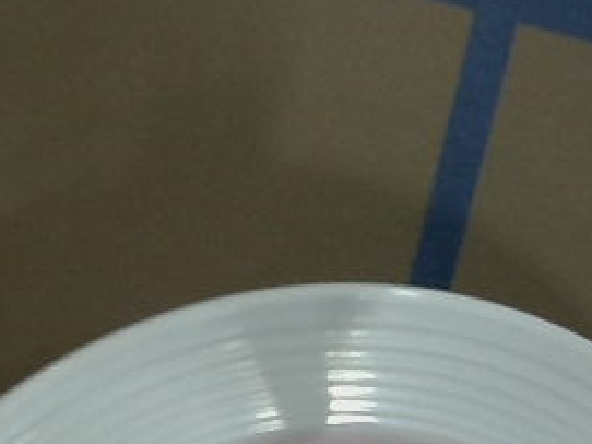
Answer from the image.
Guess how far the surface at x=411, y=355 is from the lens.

7.5 in

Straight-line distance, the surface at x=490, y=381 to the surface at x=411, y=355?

0.7 in

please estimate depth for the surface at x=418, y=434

7.8 in

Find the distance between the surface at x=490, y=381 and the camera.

7.8 in

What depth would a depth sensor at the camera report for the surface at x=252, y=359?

7.2 in

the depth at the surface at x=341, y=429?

7.7 in

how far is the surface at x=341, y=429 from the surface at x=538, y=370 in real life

1.5 in

